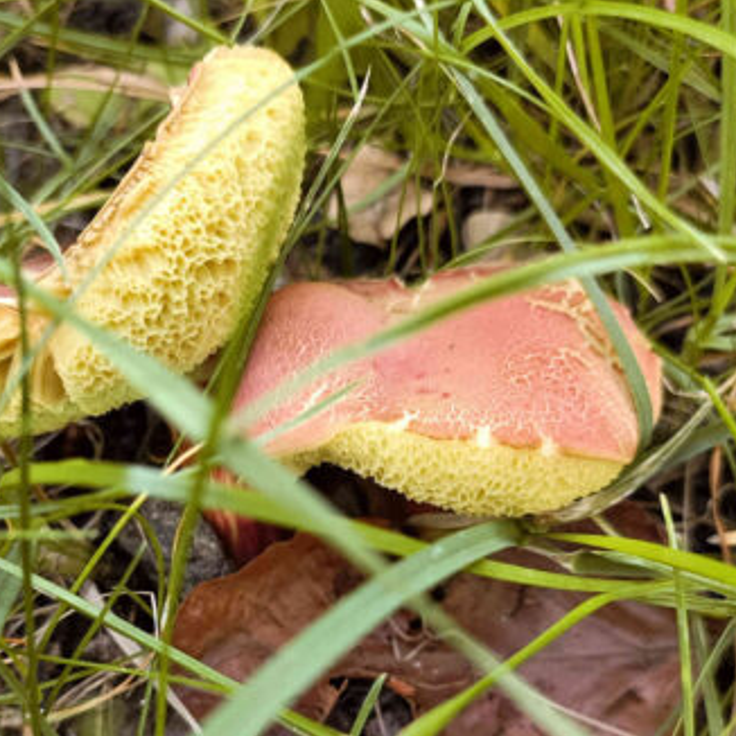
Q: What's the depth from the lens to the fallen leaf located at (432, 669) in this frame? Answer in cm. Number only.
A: 19.9
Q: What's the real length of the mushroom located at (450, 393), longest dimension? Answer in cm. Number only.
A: 4.9
